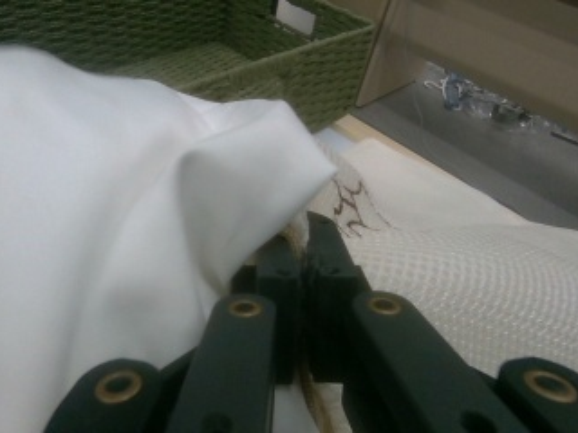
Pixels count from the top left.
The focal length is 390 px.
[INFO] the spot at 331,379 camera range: 0.079 meters
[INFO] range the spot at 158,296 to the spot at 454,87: 2.277 meters
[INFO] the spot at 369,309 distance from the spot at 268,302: 0.018 meters
